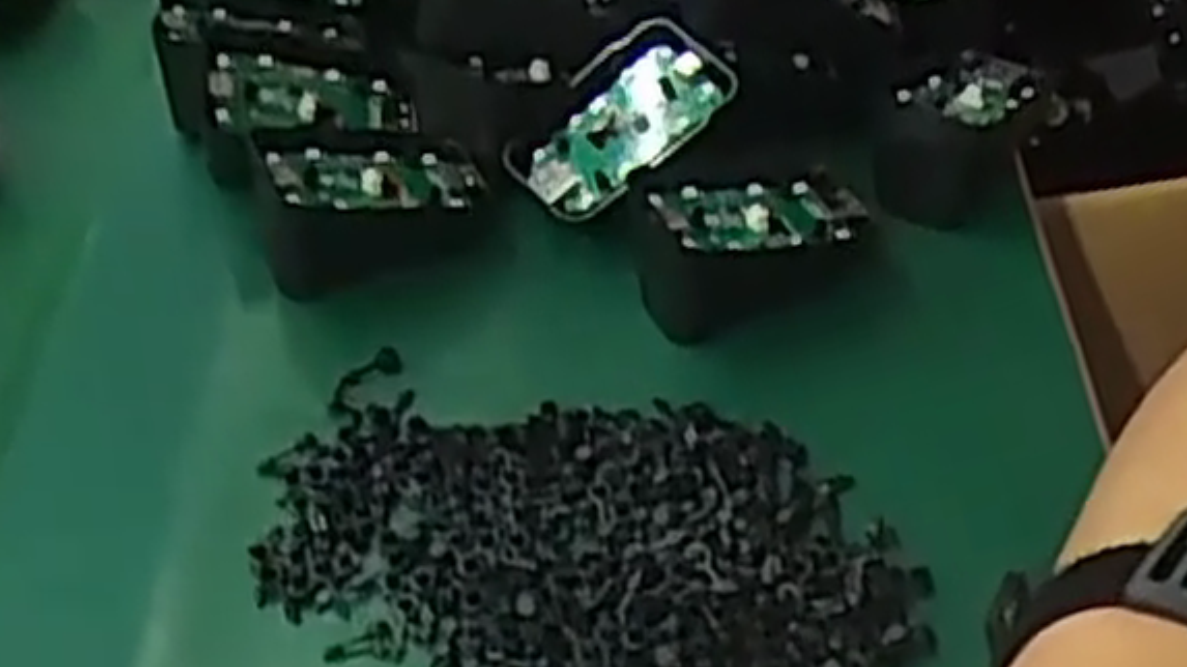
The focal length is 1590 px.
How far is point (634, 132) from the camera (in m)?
0.496
